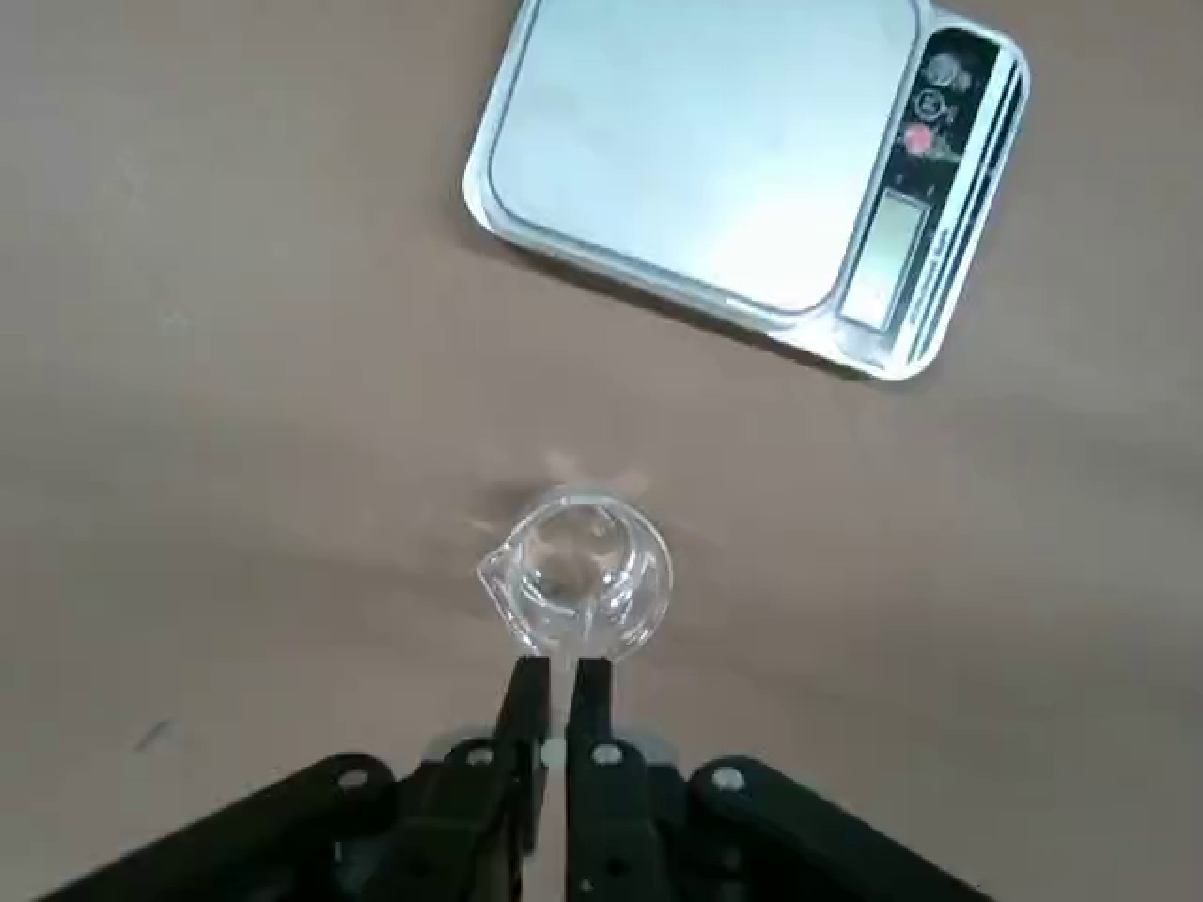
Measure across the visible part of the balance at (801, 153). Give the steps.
Physical span ≈ 20.0 cm
Opposite edges: (507, 49), (983, 218)
Span in the image = √((983 − 507)² + (218 − 49)²) = 505 px
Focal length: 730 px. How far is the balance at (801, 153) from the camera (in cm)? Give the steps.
Depth = focal length × physical span ÷ span in the image = 730 × 20.0 ÷ 505 = 28.9 cm
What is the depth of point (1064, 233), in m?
0.322
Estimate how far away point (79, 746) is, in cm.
30.1
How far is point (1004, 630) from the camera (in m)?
0.333
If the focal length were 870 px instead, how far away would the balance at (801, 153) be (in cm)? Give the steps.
Depth = focal length × physical span ÷ span in the image = 870 × 20.0 ÷ 505 = 34.5 cm
